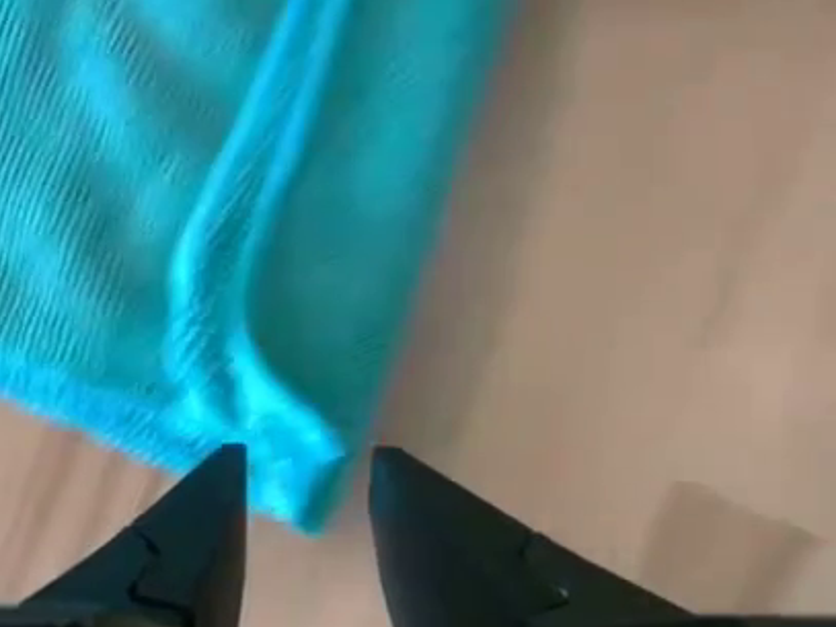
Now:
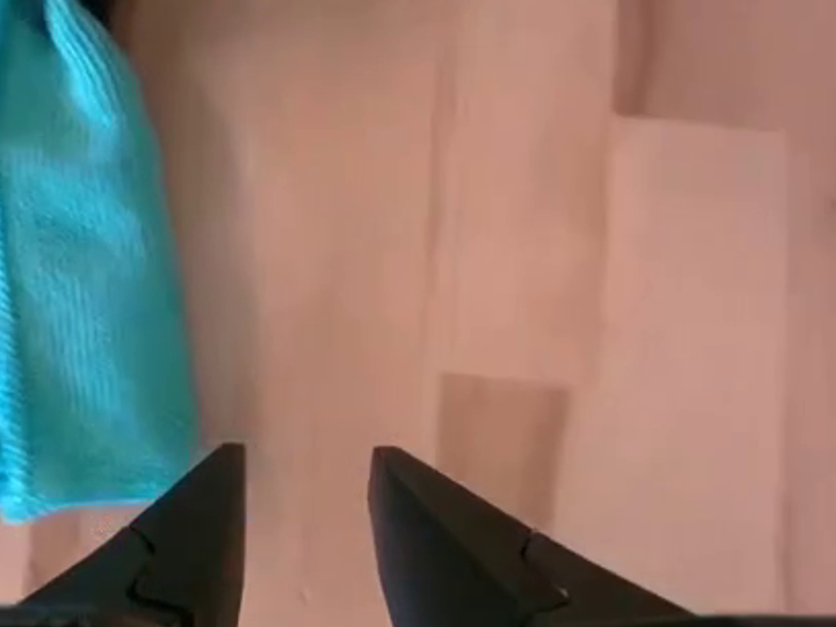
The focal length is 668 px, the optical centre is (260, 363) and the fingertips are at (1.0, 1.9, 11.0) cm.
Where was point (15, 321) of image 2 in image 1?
[247, 285]
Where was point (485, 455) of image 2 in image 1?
[693, 576]
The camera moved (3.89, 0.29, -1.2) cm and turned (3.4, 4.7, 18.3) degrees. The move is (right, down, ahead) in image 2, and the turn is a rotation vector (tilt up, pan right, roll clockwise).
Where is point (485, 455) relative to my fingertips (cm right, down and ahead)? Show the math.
Same point in image 1: (693, 576)
Lens distortion: small
Corrected for the turn = (693, 576) rotated by (-3.4, -4.7, -18.3) degrees = (673, 473)
Disparity in x = 673 − 485 = 188 px
Pixels from centre = 673 − 260 = 413 px
Depth = (focal length × move right − pixels from centre × move ahead) ÷ disparity = (668 × 3.89 − 413 × (-1.2)) ÷ 188 = (2598.52 − (-495.6)) ÷ 188 = 3094.12 ÷ 188 = 16.5 cm
Right of the camera = (x − centre x) × depth ÷ focal length = (485 − 260) × 16.5 ÷ 668 = 5.6 cm
Down from the camera = (y − centre y) × depth ÷ focal length = (455 − 363) × 16.5 ÷ 668 = 2.3 cm
Offset = (right, down, depth) − fingertips = (5.6, 2.3, 16.5) − (1.0, 1.9, 11.0) = (4.6, 0.4, 5.5) cm
Between the fingers? no
